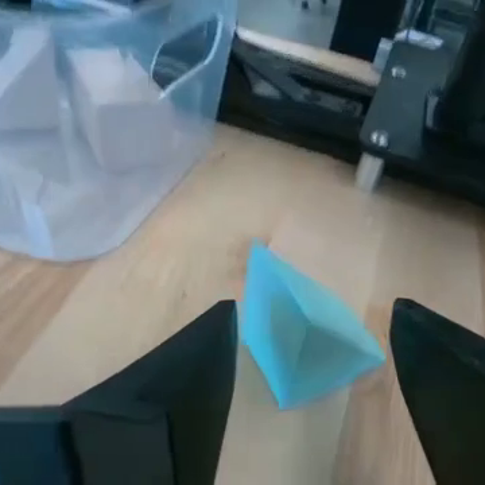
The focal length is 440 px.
How far must the fingertips go to be at the block @ 341,349 in centimeters? Just the number.
1.4
